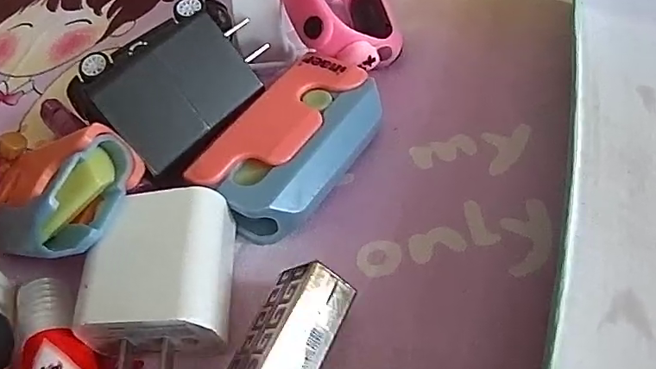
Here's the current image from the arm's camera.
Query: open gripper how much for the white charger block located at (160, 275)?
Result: 4.1 centimetres.
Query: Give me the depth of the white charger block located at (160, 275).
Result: 13.5 centimetres.
